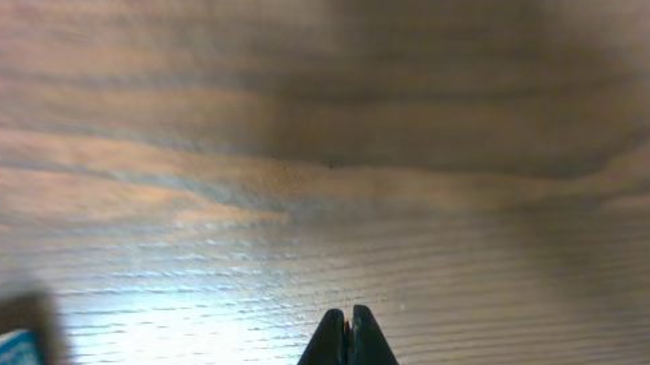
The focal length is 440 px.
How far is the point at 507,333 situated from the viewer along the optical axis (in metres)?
0.182

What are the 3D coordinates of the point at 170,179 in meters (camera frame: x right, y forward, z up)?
(-0.058, 0.165, 0.001)

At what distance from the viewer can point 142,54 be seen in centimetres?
16.5

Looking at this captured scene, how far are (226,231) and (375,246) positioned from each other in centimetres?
5.9

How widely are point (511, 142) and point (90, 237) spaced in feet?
0.563

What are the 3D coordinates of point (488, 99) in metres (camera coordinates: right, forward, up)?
(0.070, 0.182, 0.035)

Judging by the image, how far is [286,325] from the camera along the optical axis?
0.170 metres

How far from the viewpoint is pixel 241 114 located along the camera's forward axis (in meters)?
0.169

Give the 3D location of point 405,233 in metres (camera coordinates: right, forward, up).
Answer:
(0.033, 0.177, -0.021)

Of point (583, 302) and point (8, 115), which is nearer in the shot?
point (8, 115)

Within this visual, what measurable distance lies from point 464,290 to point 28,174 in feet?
0.570

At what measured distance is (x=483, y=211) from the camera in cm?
18.1

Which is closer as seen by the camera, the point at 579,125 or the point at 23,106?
the point at 23,106

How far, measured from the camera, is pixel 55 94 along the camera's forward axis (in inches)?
6.33

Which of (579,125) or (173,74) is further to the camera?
(579,125)

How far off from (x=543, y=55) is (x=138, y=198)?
0.177 meters

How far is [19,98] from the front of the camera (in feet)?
0.523

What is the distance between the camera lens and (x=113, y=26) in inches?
6.45

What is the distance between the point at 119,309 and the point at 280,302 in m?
0.059

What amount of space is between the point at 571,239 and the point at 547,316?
35 millimetres

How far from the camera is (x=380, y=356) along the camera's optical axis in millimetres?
70
